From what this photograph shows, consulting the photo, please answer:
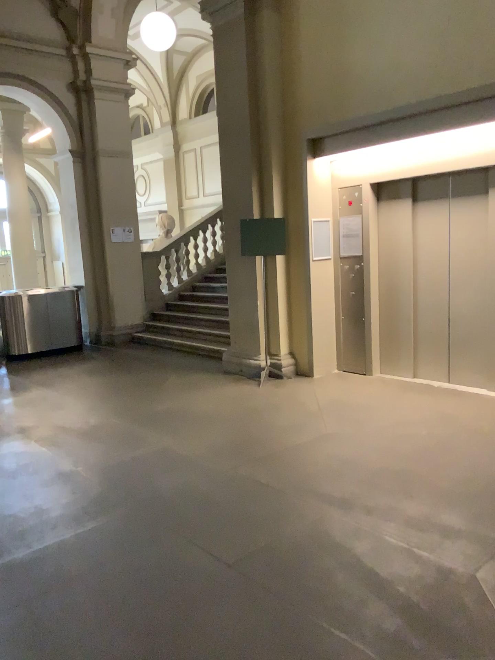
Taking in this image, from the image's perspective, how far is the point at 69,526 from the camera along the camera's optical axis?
10.1 feet

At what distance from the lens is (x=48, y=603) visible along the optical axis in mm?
2389

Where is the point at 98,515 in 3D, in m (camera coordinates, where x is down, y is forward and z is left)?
(1.12, 3.17, 0.86)

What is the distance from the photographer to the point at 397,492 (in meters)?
3.27

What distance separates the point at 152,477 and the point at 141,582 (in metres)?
1.19

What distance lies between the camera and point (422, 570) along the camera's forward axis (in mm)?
2490

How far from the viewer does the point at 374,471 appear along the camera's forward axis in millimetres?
3584

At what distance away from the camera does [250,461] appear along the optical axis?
152 inches

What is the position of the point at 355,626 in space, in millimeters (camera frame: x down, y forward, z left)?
(1200, 2160, -432)

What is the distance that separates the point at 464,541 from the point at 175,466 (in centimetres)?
194

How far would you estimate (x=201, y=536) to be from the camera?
2.89m

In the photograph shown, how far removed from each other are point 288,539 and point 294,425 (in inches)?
70.5

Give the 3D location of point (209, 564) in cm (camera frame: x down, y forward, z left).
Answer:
(116, 263, 18)

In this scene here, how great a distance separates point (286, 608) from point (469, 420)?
2.75 meters

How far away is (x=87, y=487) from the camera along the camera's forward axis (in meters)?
3.56

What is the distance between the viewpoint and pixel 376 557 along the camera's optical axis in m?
2.62
